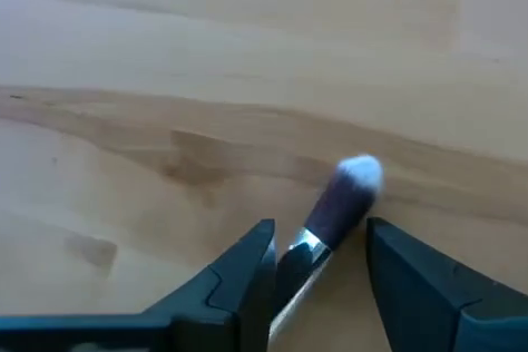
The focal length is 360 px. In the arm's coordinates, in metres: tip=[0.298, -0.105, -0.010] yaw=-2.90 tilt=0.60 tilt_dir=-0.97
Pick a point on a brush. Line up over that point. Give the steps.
Brush: pixel (343, 205)
Where the gripper would land: (328, 237)
Error right in the picture: about 0.005 m
Error up in the picture: about 0.009 m
Picture right, in the arm's axes = (cos(yaw), sin(yaw)) = (cos(-2.90), sin(-2.90)) = (-0.971, -0.239)
Picture up, in the arm's axes = (-sin(yaw), cos(yaw)) = (0.239, -0.971)
Move = error right * picture right + error up * picture up = 0.005 * (-0.971, -0.239) + 0.009 * (0.239, -0.971) = (-0.003, -0.010) m
Goal = tip + move = (0.298, -0.105) + (-0.003, -0.010) = (0.295, -0.115) m
Length of the move = sqrt((-0.003)^2 + (-0.010)^2) = 0.010 m
Lined up before moving (within 0.02 m)? 0.010 < 0.02, so yes
